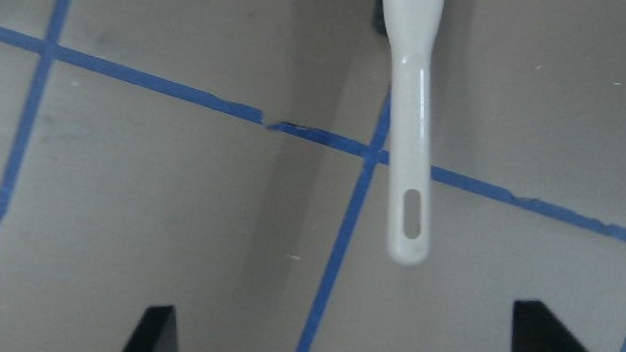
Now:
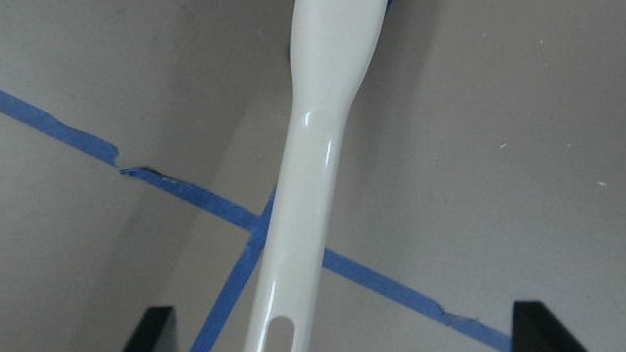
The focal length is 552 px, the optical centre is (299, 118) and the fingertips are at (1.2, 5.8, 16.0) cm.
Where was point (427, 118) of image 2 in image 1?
[480, 54]
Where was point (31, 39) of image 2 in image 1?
[193, 44]
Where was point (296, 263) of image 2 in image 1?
[414, 156]
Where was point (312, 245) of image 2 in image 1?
[423, 144]
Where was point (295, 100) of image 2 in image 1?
[393, 50]
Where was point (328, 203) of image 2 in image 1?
[428, 116]
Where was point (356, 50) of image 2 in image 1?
[432, 6]
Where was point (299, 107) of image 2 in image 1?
[397, 54]
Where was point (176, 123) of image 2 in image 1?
[301, 87]
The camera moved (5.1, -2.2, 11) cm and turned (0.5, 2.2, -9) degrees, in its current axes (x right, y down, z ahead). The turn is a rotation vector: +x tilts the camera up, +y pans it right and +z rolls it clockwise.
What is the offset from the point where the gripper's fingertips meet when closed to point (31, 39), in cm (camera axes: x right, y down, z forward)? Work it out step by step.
In image 1: (193, 44)
Lens distortion: small
Corrected for the turn = (193, 44) rotated by (-0.5, -2.2, 9) degrees = (184, 31)
Disparity in x = 184 − 31 = 153 px
Pixels from centre = 184 − 299 = -115 px
Depth = (focal length × move right − pixels from centre × move ahead) / disparity = (552 × 5.1 − (-115) × 11) / 153 = (2815.2 − (-1265)) / 153 = 4080.2 / 153 = 26.7 cm
Right of the camera = (x − centre x) × depth / focal length = (31 − 299) × 26.7 / 552 = -13.0 cm
Down from the camera = (y − centre y) × depth / focal length = (39 − 118) × 26.7 / 552 = -3.8 cm
Offset = (right, down, depth) − fingertips = (-13.0, -3.8, 26.7) − (1.2, 5.8, 16.0) = (-14.2, -9.6, 10.7) cm
Between the fingers? no
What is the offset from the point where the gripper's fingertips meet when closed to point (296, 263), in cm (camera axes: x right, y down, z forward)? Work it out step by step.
In image 1: (414, 156)
Lens distortion: small
Corrected for the turn = (414, 156) rotated by (-0.5, -2.2, 9) degrees = (385, 176)
Disparity in x = 385 − 296 = 89 px
Pixels from centre = 385 − 299 = 86 px
Depth = (focal length × move right − pixels from centre × move ahead) / disparity = (552 × 5.1 − 86 × 11) / 89 = (2815.2 − 946) / 89 = 1869.2 / 89 = 21.0 cm
Right of the camera = (x − centre x) × depth / focal length = (296 − 299) × 21.0 / 552 = -0.1 cm
Down from the camera = (y − centre y) × depth / focal length = (263 − 118) × 21.0 / 552 = 5.5 cm
Offset = (right, down, depth) − fingertips = (-0.1, 5.5, 21.0) − (1.2, 5.8, 16.0) = (-1.3, -0.3, 5.0) cm
Between the fingers? no
